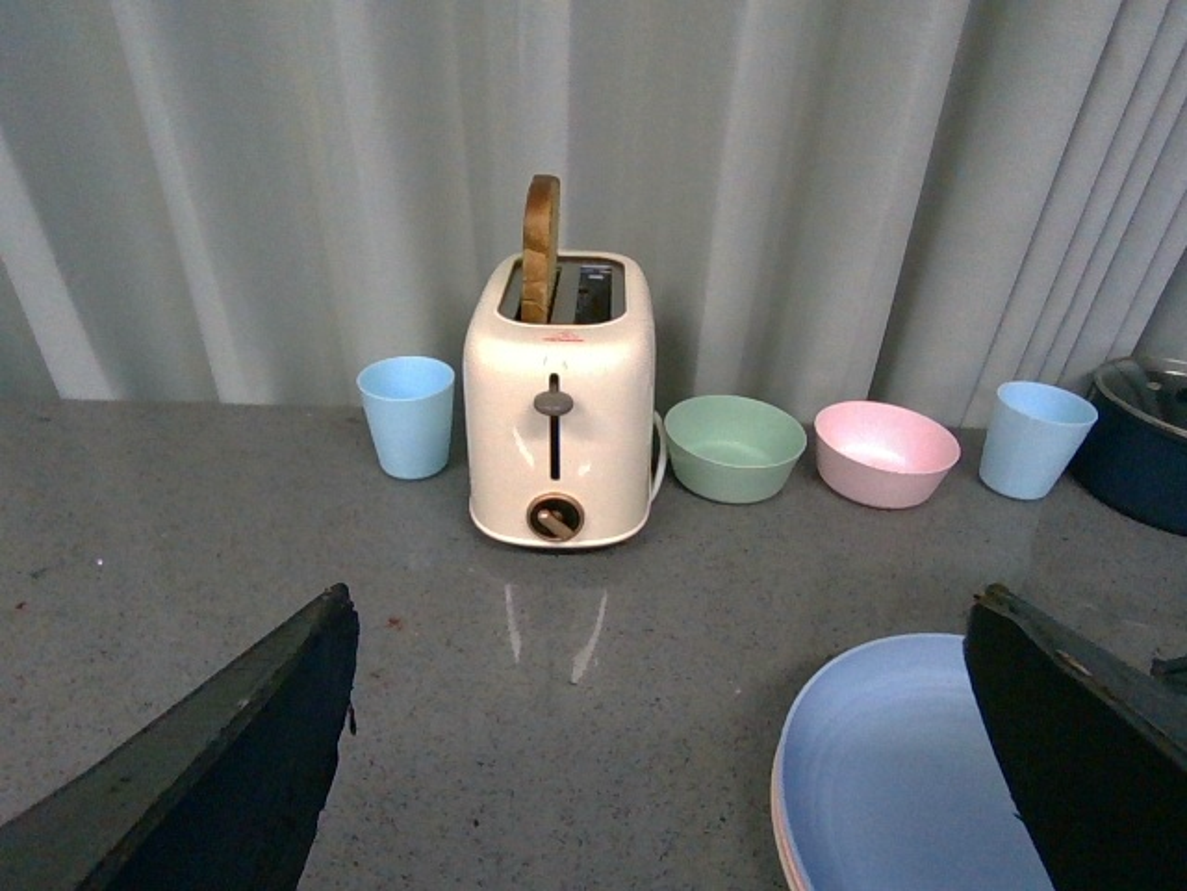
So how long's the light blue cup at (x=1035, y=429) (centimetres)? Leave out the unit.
10.4
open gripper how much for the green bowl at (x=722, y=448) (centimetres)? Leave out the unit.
11.2
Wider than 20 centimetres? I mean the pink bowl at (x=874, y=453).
No
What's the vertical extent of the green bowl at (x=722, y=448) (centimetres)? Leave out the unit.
4.3
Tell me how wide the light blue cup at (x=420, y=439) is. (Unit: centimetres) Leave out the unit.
6.7
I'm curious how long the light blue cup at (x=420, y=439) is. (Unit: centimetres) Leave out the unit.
10.6
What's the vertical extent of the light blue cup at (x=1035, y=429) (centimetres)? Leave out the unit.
8.1
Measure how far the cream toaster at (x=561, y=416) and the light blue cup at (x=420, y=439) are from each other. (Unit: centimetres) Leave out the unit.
17.3
